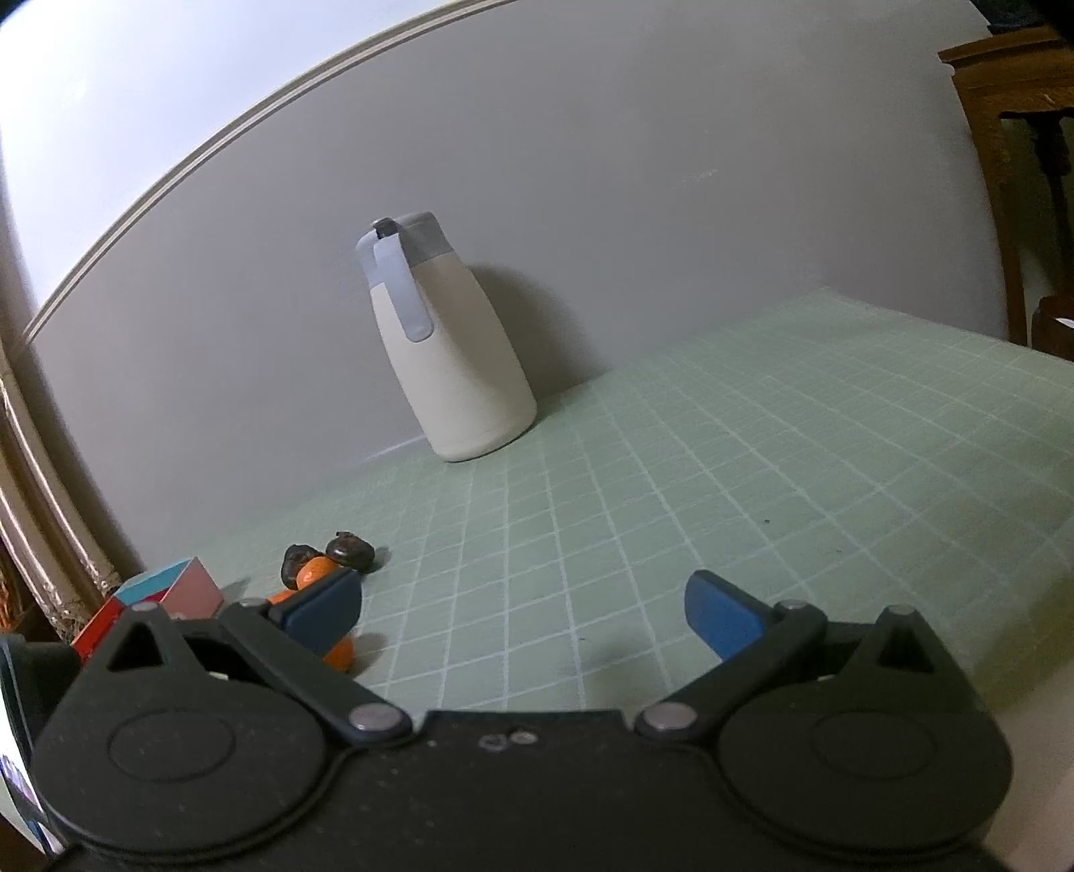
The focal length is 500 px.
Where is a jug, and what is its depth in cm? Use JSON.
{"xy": [450, 349], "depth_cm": 48.2}
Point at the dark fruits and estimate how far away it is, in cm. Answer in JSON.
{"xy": [350, 549], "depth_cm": 38.3}
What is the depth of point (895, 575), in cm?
16.8
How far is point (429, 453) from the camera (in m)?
0.620
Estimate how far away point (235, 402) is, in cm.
64.6
